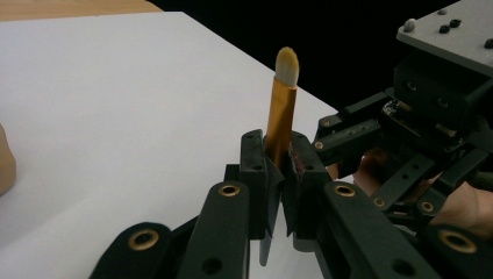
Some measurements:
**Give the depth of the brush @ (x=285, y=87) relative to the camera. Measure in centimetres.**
about 8.5 centimetres

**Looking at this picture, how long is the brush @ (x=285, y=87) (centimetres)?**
about 4.1 centimetres

